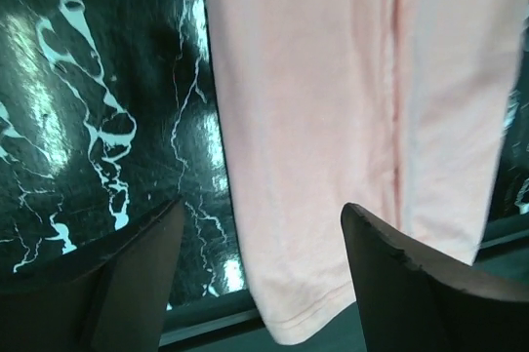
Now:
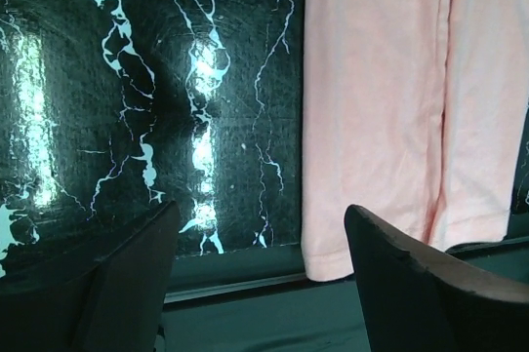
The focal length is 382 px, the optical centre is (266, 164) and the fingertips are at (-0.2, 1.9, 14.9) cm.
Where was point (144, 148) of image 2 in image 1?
[58, 228]
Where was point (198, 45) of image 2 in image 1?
[93, 113]
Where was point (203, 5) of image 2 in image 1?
[88, 69]
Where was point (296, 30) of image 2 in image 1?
[209, 76]
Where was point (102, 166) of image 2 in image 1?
[14, 252]
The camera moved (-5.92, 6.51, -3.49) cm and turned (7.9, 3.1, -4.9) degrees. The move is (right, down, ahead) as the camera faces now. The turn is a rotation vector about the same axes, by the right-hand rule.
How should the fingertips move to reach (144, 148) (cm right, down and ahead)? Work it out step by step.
Same point in image 1: (58, 228)
Lens distortion: small
Without the rotation = (58, 228) rotated by (-7.9, -3.1, 4.9) degrees = (16, 266)
Parallax in x = 16 − 144 = -128 px
Pixels from centre = 16 − 266 = -250 px
Depth = (focal length × move right − pixels from centre × move ahead) ÷ parallax = (382 × (-5.92) − (-250) × (-3.49)) ÷ (-128) = (-2261.44 − 872.5) ÷ (-128) = -3133.94 ÷ (-128) = 24.5 cm
Right of the camera = (x − centre x) × depth ÷ focal length = (144 − 266) × 24.5 ÷ 382 = -7.8 cm
Down from the camera = (y − centre y) × depth ÷ focal length = (148 − 164) × 24.5 ÷ 382 = -1.0 cm
Offset = (right, down, depth) − fingertips = (-7.8, -1.0, 24.5) − (-0.2, 1.9, 14.9) = (-7.6, -2.9, 9.6) cm
Is that point where the fingertips would close? no
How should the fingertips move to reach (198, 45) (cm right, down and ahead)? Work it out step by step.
Same point in image 1: (93, 113)
Lens distortion: small
Without the rotation = (93, 113) rotated by (-7.9, -3.1, 4.9) degrees = (73, 150)
Parallax in x = 73 − 198 = -125 px
Pixels from centre = 73 − 266 = -193 px
Depth = (focal length × move right − pixels from centre × move ahead) ÷ parallax = (382 × (-5.92) − (-193) × (-3.49)) ÷ (-125) = (-2261.44 − 673.57) ÷ (-125) = -2935.01 ÷ (-125) = 23.5 cm
Right of the camera = (x − centre x) × depth ÷ focal length = (198 − 266) × 23.5 ÷ 382 = -4.2 cm
Down from the camera = (y − centre y) × depth ÷ focal length = (45 − 164) × 23.5 ÷ 382 = -7.3 cm
Offset = (right, down, depth) − fingertips = (-4.2, -7.3, 23.5) − (-0.2, 1.9, 14.9) = (-4.0, -9.2, 8.6) cm
Is that point where the fingertips would close? no
